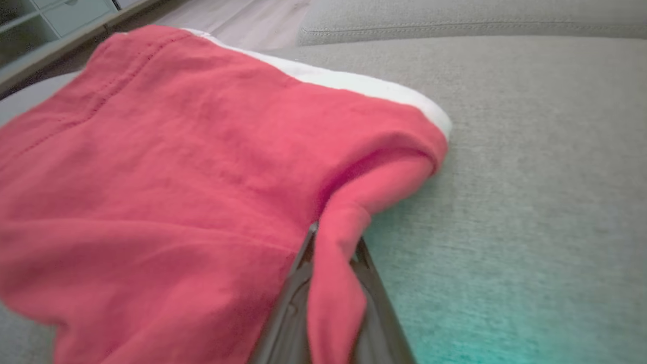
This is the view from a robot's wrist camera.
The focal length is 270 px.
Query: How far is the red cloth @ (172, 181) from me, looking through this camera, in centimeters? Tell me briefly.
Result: The red cloth @ (172, 181) has a depth from the camera of 10.4 cm.
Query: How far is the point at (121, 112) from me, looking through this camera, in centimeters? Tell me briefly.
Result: The point at (121, 112) has a depth from the camera of 12.1 cm.
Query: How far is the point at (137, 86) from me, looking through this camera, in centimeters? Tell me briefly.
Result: The point at (137, 86) has a depth from the camera of 12.8 cm.
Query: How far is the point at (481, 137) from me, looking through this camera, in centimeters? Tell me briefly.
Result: The point at (481, 137) has a depth from the camera of 13.4 cm.
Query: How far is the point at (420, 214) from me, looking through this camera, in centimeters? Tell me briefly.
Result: The point at (420, 214) has a depth from the camera of 10.8 cm.
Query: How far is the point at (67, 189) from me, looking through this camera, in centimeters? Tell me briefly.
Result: The point at (67, 189) has a depth from the camera of 9.7 cm.
